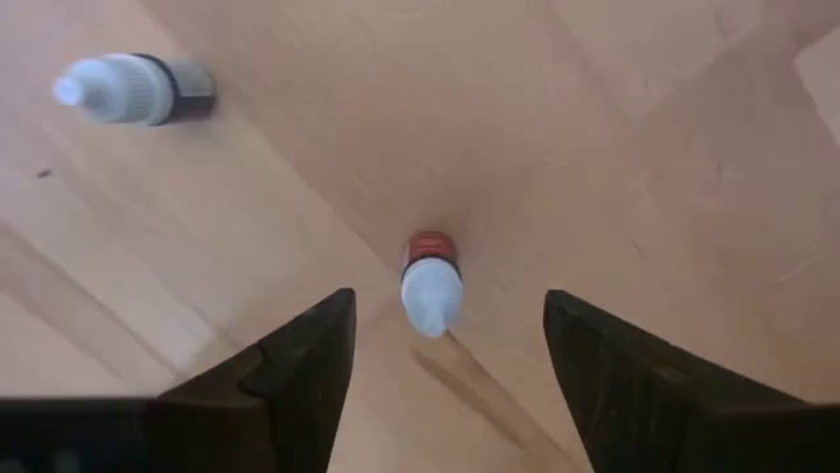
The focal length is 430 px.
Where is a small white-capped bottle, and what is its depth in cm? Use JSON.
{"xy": [126, 87], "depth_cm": 10.2}
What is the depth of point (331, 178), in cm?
14.8
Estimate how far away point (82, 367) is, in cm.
17.6
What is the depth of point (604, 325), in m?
0.082
